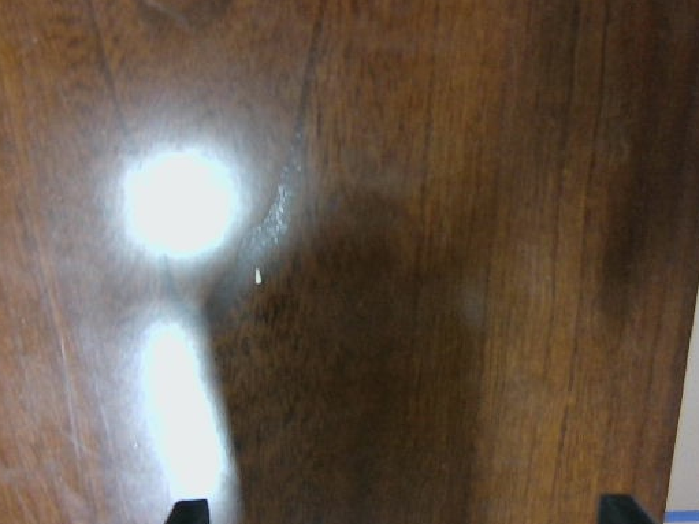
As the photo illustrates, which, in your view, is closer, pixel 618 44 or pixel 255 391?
pixel 618 44

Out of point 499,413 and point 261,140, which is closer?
point 261,140

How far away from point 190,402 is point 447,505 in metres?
0.097

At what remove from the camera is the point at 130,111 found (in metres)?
0.185

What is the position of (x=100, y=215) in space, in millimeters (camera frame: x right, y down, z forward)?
(-76, -14, 193)

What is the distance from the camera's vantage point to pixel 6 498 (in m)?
0.219

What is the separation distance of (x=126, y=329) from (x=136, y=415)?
31mm

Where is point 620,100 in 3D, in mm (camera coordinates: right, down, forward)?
(78, -47, 185)

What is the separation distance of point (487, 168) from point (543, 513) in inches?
4.90

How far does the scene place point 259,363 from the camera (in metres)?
0.206

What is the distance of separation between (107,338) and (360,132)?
10.4 cm

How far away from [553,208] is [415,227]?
0.139 feet

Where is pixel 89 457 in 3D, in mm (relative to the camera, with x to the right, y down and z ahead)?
(-89, 67, 215)

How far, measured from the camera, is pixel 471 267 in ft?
0.651

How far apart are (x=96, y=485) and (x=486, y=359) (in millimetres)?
141

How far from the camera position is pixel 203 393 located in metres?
0.209

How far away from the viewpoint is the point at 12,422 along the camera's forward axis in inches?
8.31

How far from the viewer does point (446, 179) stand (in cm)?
19.1

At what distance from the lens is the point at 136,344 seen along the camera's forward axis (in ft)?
0.670

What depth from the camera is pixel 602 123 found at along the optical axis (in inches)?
7.37
